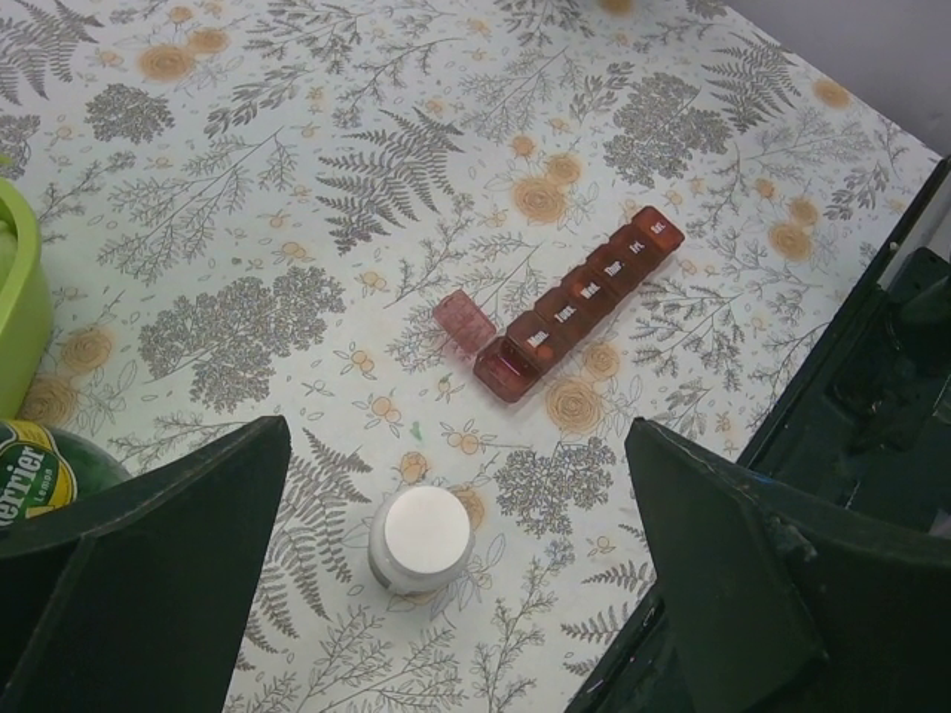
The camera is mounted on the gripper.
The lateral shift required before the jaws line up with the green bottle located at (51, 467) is 6.2in left.
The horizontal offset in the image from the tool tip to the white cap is 0.6in left.
